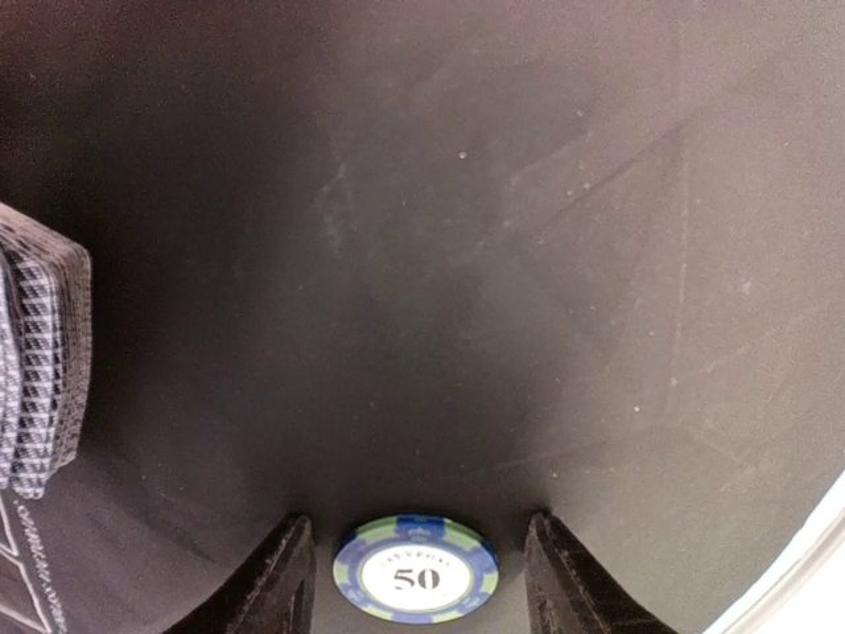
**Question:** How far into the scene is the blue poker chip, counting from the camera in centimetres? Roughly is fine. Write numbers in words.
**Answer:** nine centimetres

